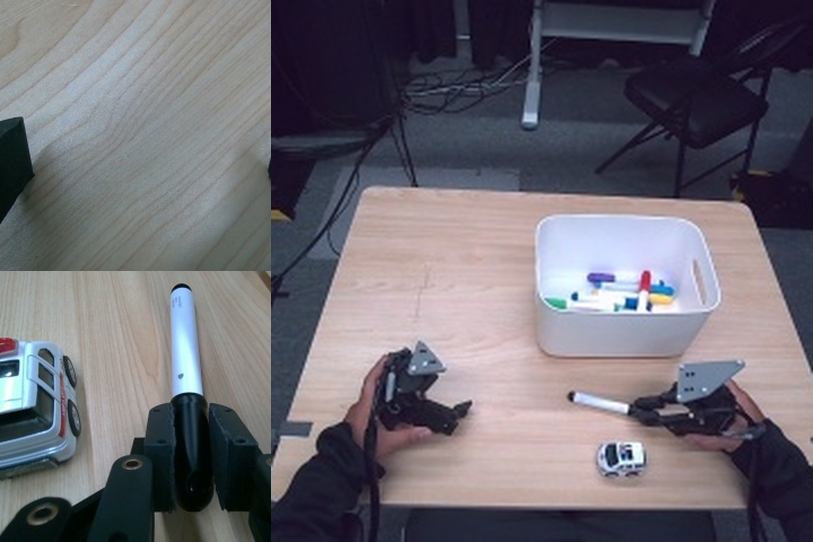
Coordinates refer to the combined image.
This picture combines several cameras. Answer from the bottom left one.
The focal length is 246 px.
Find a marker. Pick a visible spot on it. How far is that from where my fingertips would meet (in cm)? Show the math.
Where the fingertips would meet: pixel (189, 420), depth ≈ 11.2 cm
Marker: pixel (185, 350), depth ≈ 11.6 cm
Forward = object depth − fingertip depth = 11.6 − 11.2 = 0.4 cm
Right of the fingertips ≈ -0.1 cm
Down from the fingertips ≈ -3.3 cm
Straight-line distance = √(forward² + right² + down²) = √(0.4² + (-0.1)² + (-3.3)²) = 3.3 cm
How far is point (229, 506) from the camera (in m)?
0.07
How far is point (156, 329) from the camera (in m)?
0.15
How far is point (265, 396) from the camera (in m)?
0.13
